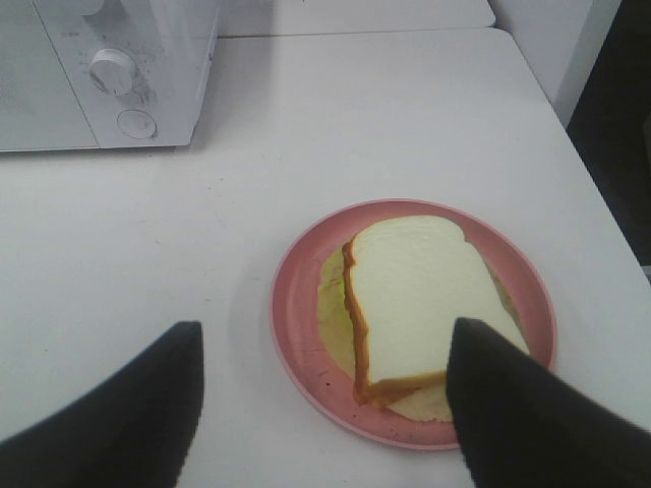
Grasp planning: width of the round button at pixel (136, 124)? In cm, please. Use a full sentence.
The real-world width of the round button at pixel (136, 124) is close to 3.7 cm.
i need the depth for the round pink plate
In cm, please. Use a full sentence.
The camera sees the round pink plate at a depth of 36.8 cm.
